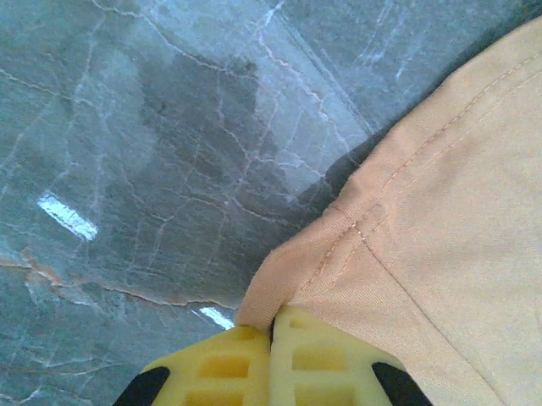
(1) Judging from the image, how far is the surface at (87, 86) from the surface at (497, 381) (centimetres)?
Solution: 17.5 centimetres
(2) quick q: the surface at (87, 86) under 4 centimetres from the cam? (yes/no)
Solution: no
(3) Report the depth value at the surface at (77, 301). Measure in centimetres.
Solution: 9.5 centimetres
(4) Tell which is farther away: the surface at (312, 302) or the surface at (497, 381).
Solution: the surface at (497, 381)
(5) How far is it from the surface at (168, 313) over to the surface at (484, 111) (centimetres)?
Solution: 11.3 centimetres
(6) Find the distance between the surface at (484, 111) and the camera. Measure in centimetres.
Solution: 9.9 centimetres
